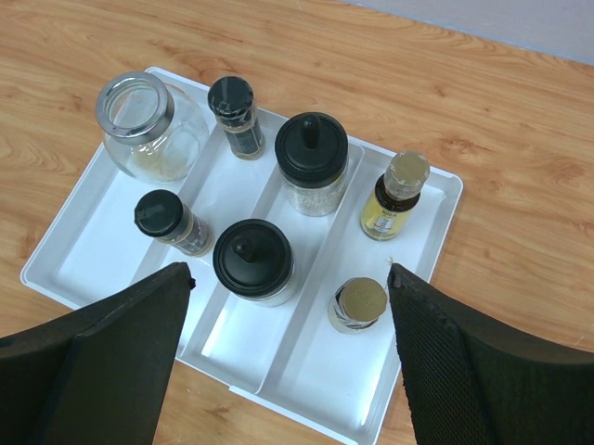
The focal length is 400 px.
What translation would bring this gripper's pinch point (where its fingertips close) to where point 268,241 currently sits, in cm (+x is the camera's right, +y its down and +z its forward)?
(-1.8, -0.4, 16.4)

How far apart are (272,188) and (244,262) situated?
0.467ft

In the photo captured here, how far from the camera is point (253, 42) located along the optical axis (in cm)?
49.9

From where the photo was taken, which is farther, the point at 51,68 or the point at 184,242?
the point at 51,68

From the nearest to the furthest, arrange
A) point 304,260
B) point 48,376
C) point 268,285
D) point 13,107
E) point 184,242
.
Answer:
point 48,376, point 268,285, point 184,242, point 304,260, point 13,107

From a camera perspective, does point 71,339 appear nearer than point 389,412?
Yes

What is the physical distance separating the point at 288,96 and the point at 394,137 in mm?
135

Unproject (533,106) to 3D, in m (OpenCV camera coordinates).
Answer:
(0.272, -0.134, 0.452)

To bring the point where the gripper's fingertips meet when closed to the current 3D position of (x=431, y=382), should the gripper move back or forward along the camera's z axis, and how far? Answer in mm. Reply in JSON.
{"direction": "back", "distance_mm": 54}

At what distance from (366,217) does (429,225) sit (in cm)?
8.3

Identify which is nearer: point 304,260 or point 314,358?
point 314,358

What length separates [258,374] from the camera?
39.3 centimetres

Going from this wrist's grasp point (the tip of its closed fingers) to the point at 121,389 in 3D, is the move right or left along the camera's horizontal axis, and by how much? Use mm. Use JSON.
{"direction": "left", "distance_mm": 38}

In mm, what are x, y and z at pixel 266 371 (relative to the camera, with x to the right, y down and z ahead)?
(-29, 141, 379)

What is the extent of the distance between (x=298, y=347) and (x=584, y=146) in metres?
0.381

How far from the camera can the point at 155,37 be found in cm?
51.2

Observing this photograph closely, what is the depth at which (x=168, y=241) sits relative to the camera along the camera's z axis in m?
0.352

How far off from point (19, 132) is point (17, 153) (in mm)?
29

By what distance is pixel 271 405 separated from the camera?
351 mm

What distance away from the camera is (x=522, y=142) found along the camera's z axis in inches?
17.37

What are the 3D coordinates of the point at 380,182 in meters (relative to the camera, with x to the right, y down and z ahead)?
(0.068, -0.033, 0.322)

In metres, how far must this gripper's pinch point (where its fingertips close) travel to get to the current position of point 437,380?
0.072

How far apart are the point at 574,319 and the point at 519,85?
26.6 centimetres

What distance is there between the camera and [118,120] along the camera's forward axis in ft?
1.185

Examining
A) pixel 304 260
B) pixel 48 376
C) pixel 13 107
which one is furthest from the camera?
pixel 13 107

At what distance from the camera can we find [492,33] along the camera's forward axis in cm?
47.0

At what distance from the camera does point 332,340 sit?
398 millimetres
